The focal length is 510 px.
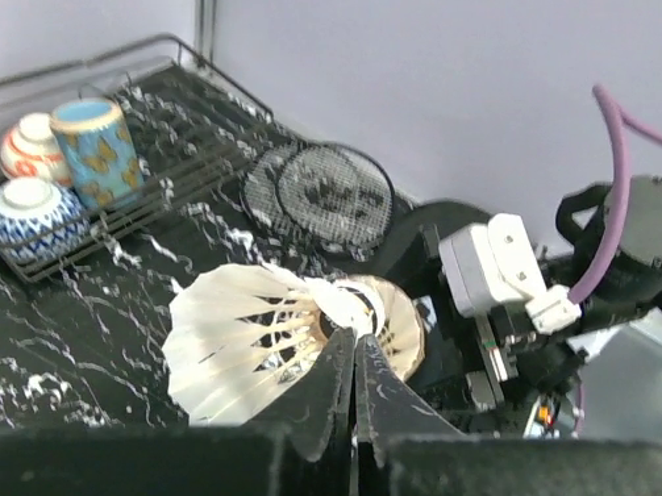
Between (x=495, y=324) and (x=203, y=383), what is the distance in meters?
0.139

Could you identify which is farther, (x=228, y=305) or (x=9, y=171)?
(x=9, y=171)

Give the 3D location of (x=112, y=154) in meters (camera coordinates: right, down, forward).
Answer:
(-0.266, -0.114, 0.647)

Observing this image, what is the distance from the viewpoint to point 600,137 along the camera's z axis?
0.734m

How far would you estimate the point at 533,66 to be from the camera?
72.7cm

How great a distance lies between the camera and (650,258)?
0.820ft

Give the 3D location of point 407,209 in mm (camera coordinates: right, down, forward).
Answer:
(131, -65, 876)

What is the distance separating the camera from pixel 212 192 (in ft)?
2.613

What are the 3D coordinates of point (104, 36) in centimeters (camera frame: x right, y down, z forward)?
(-34.5, -32.3, 81.6)

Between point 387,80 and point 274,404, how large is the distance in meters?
0.831

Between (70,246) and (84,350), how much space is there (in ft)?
0.440

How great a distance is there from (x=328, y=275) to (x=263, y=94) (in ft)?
1.449

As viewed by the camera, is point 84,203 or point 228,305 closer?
point 228,305

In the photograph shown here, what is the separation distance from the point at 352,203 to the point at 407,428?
77.2cm

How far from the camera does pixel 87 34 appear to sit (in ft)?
2.577

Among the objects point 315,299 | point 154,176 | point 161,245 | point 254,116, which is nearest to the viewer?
point 315,299

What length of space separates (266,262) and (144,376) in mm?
228

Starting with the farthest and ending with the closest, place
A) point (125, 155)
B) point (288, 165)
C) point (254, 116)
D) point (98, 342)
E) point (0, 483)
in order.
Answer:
1. point (254, 116)
2. point (288, 165)
3. point (125, 155)
4. point (98, 342)
5. point (0, 483)

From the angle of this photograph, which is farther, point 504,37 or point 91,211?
point 504,37

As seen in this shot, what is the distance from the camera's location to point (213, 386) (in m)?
0.170

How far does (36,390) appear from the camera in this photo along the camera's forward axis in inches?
21.87

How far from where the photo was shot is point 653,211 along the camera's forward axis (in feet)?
0.855

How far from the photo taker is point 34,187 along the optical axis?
626 mm
